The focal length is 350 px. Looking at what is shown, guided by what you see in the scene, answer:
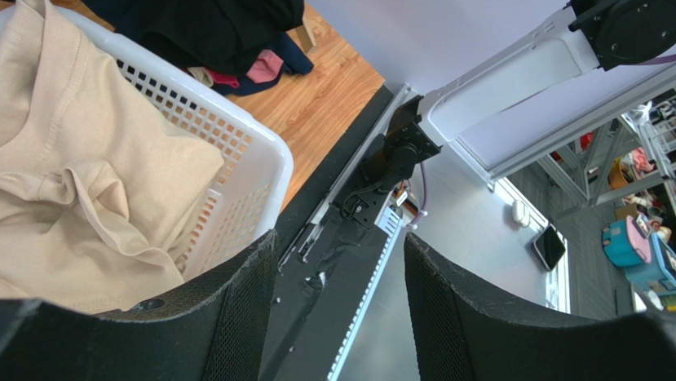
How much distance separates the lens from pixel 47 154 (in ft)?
0.969

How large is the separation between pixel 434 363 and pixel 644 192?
17.326ft

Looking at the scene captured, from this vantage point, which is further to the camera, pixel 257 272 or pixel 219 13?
pixel 219 13

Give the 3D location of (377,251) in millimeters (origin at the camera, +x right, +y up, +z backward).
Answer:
(60, -91, -523)

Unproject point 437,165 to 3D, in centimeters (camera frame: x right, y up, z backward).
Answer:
(20.6, 5.2, -72.4)

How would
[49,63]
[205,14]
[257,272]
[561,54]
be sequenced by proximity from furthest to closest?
[205,14] > [561,54] > [49,63] > [257,272]

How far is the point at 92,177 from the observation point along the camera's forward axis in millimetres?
263

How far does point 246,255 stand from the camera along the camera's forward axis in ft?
0.369

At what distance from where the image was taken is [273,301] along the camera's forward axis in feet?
1.327

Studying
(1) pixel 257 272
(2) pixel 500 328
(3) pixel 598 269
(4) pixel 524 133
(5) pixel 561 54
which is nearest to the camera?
(2) pixel 500 328

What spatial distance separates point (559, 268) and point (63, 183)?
3.028 ft

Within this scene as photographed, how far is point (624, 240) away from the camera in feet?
10.429

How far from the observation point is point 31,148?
29.3 centimetres

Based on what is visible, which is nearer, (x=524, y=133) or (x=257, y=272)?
(x=257, y=272)

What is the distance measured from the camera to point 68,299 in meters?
0.246

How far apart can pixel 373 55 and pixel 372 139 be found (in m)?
0.252

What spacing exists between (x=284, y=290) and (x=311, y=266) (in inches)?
2.01

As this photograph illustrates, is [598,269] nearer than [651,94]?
No

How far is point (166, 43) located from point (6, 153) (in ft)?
0.634

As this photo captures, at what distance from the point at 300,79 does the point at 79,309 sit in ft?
1.537

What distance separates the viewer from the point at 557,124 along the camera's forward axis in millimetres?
715

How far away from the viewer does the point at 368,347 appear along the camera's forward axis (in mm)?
445

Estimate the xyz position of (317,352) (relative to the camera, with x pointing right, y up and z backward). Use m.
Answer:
(-0.023, -0.187, -0.401)
